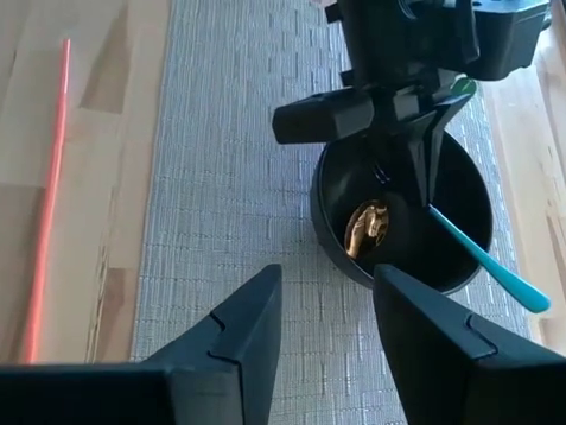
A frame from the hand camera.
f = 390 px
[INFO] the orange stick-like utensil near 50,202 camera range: 28 cm.
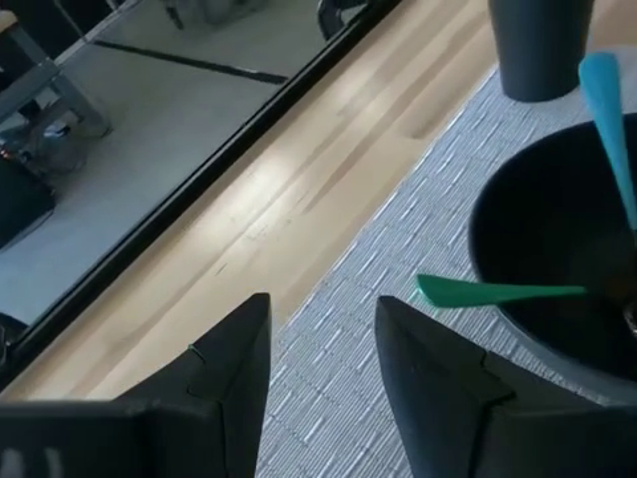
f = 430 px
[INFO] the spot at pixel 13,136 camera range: 283 cm.
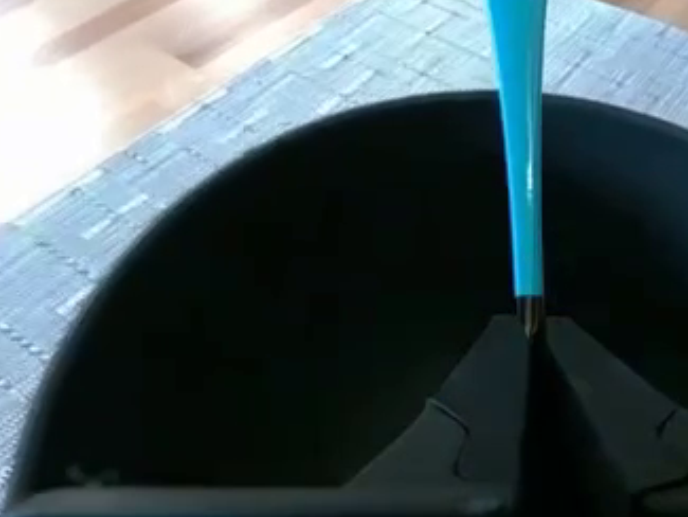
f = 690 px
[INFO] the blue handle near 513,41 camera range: 12 cm.
